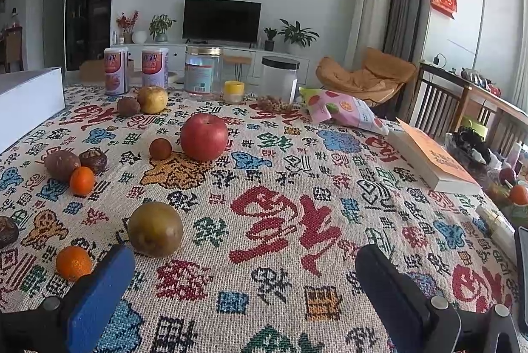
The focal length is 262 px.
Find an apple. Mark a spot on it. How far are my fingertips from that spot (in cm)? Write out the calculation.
Where the fingertips would meet: at (244, 243), depth ≈ 12.9 cm
Apple: at (204, 137), depth ≈ 32.6 cm
Forward = object depth - fingertip depth = 32.6 - 12.9 = 19.7 cm
Right of the fingertips ≈ -5.1 cm
Down from the fingertips ≈ -7.8 cm
Straight-line distance = sqrt(forward^2 + right^2 + down^2) = sqrt(19.7^2 + (-5.1)^2 + (-7.8)^2) = 21.8 cm
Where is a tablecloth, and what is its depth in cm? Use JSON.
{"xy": [282, 218], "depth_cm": 27.3}
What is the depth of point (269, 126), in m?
0.488
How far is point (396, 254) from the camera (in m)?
0.234
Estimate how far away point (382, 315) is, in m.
0.075
